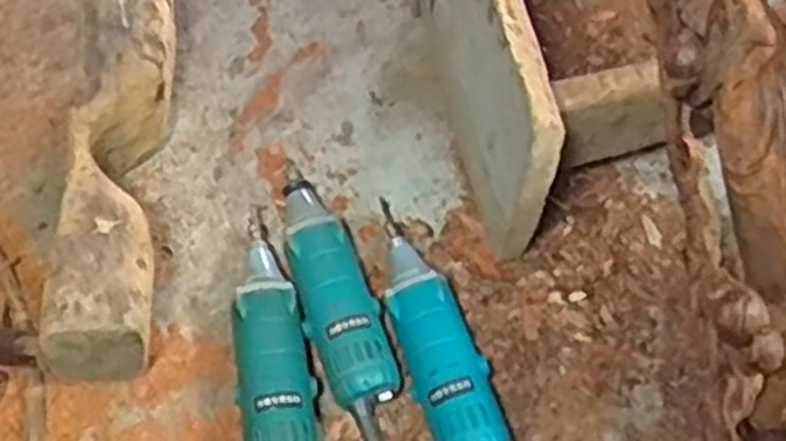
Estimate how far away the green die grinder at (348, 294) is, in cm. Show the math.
Edges: (300, 177), (369, 403)
Real size ~ 18.8 cm
Apparent size = sqrt((369 - 300)**2 + (403 - 177)**2) = 236 px
Focal length ~ 910 px
Distance = focal length * real size / apparent size = 910 * 18.8 / 236 = 72.5 cm
